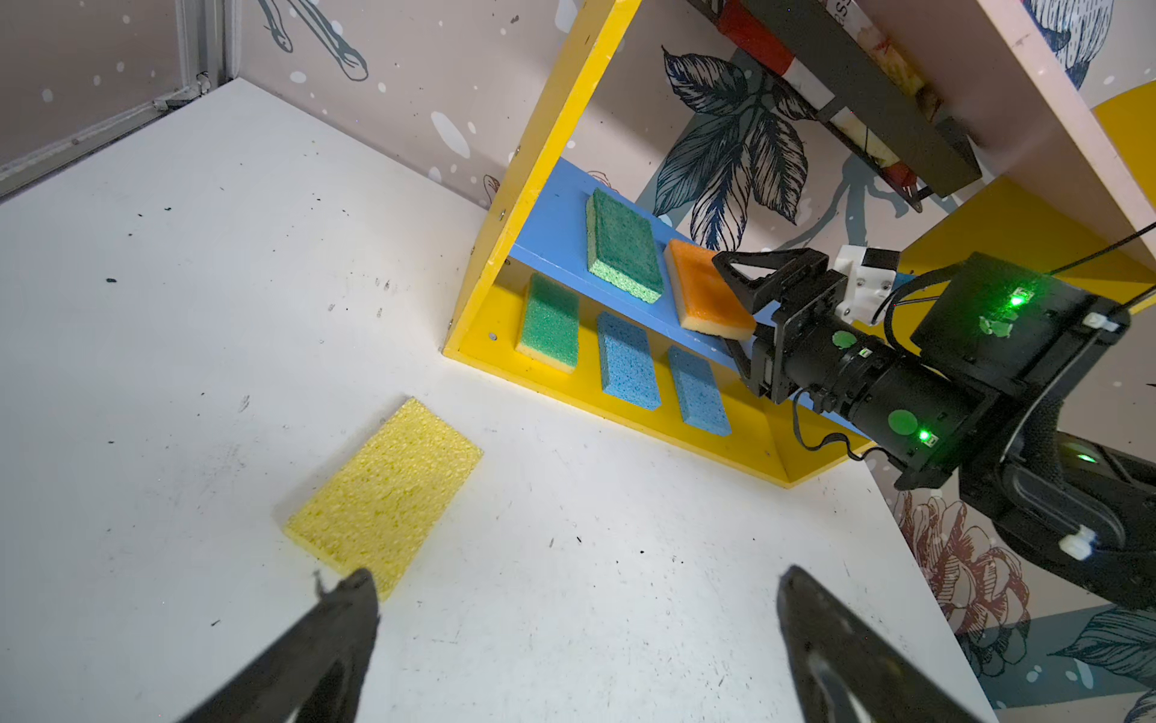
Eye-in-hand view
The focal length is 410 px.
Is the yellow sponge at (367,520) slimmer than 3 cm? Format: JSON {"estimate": false}
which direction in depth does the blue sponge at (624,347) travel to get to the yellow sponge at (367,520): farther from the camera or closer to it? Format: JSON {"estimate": "closer"}
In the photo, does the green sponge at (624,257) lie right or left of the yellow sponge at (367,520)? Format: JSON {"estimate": "right"}
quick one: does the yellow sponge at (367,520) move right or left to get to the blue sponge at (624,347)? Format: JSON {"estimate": "right"}
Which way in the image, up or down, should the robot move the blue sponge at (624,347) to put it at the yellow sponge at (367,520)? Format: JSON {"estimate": "down"}
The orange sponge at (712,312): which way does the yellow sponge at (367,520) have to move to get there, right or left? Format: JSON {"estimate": "right"}
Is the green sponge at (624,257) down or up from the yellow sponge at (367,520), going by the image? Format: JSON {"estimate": "up"}
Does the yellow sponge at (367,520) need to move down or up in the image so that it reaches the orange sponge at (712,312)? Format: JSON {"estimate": "up"}
